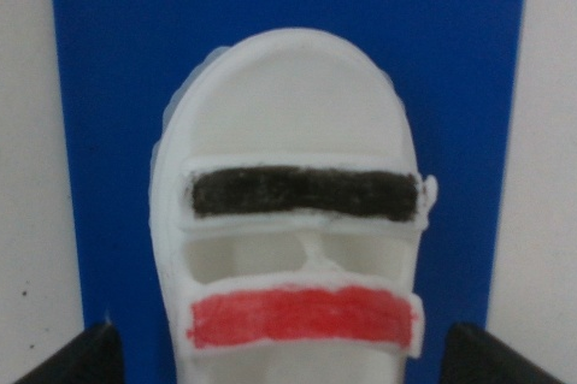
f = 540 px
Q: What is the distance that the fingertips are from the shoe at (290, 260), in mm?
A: 26 mm
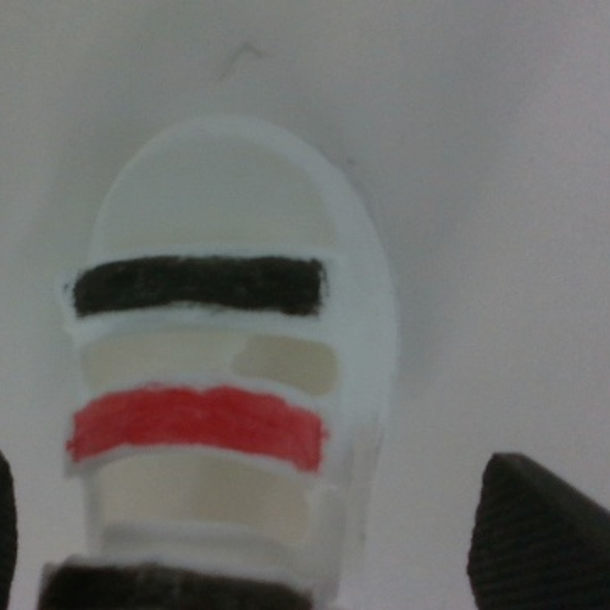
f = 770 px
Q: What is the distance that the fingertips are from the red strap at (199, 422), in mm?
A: 15 mm
